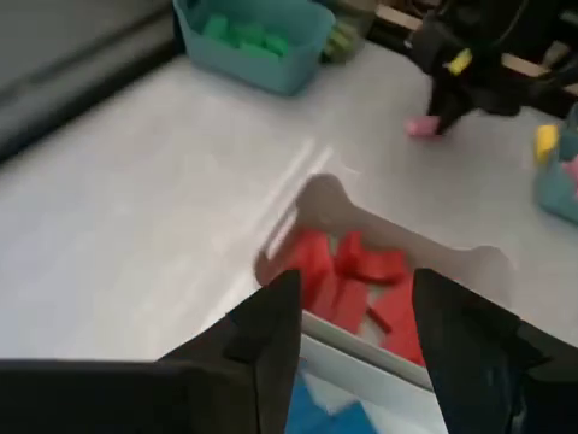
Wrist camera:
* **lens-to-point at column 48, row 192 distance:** 409 millimetres.
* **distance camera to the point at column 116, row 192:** 421 millimetres.
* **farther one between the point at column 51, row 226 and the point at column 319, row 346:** The point at column 51, row 226.
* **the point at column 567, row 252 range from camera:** 458 millimetres.
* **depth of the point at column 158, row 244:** 388 millimetres.
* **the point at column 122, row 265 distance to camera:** 368 millimetres.
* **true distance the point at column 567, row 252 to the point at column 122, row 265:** 506 millimetres.
